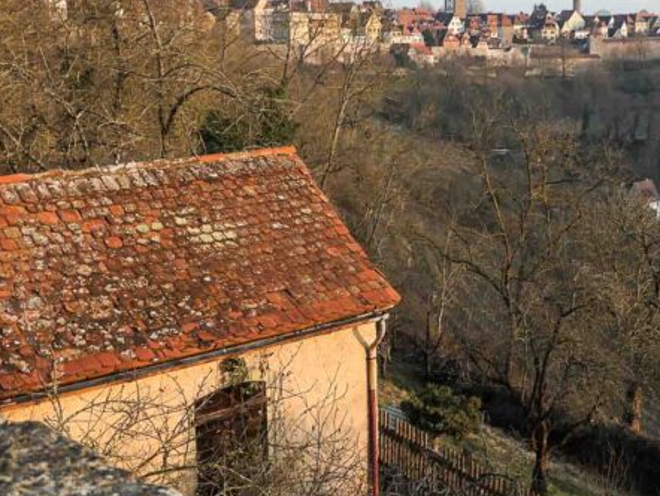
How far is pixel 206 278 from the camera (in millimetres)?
8625

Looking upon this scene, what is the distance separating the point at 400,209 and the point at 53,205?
19523mm

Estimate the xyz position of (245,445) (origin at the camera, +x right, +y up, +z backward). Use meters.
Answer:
(-0.80, -1.88, -8.04)

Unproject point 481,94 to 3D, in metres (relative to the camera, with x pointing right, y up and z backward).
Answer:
(9.52, 9.61, -50.64)

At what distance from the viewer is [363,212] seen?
25562mm

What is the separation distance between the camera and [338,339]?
360 inches

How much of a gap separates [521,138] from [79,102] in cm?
1001

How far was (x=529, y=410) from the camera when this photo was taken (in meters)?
17.3

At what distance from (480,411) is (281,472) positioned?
37.5 ft

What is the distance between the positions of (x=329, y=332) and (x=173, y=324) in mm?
1806

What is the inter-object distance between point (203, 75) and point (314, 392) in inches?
423

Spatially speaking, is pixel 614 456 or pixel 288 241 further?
pixel 614 456

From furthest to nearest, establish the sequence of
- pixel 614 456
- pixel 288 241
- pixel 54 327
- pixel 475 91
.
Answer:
pixel 475 91 → pixel 614 456 → pixel 288 241 → pixel 54 327

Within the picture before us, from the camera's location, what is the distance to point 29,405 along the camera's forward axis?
7.05m

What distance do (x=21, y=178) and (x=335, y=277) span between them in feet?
11.6

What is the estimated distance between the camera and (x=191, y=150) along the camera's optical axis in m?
19.3

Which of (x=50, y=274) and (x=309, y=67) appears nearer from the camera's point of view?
(x=50, y=274)

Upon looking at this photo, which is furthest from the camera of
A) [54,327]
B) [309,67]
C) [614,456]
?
[309,67]

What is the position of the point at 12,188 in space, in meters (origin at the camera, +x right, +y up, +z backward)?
(-3.31, 0.62, -8.60)

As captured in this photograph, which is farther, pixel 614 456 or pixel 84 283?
pixel 614 456

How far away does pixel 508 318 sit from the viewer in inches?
863

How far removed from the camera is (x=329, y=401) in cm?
918

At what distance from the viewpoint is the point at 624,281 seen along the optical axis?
18.9 metres
